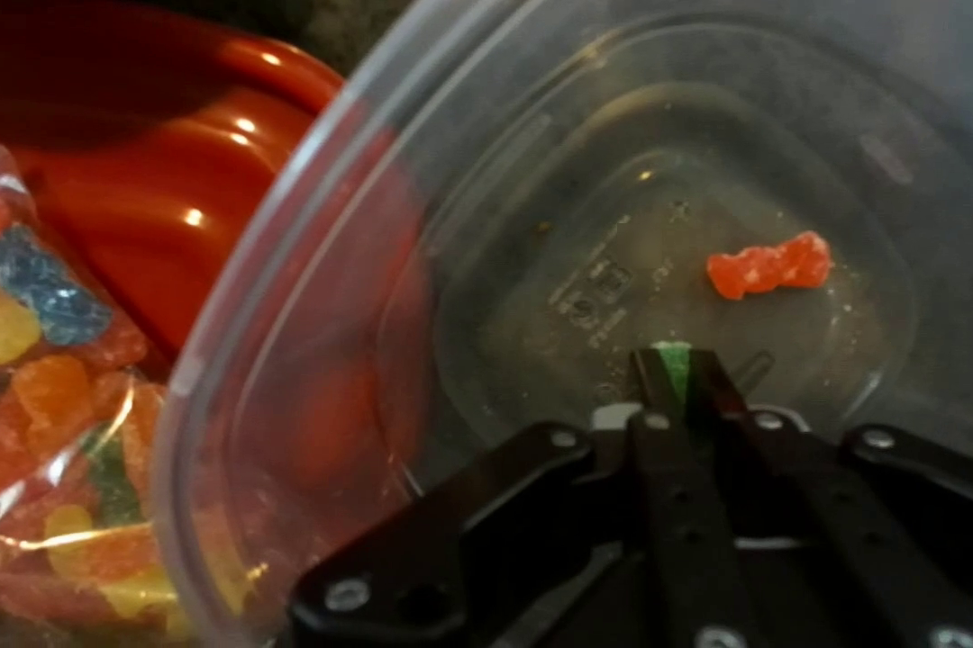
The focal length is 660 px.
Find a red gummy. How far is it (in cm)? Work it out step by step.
Position in the image: (768, 266)
Edge pixels: (712, 283), (830, 255)
Size in pixels = sqrt((830 - 712)^2 + (283 - 255)^2) = 121 px
Real size: about 3.0 cm
Distance = focal length * real size / size in pixels = 660 * 3.0 / 121 = 16.4 cm
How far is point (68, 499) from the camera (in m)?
0.148
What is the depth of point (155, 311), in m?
0.161
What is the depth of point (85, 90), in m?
0.147
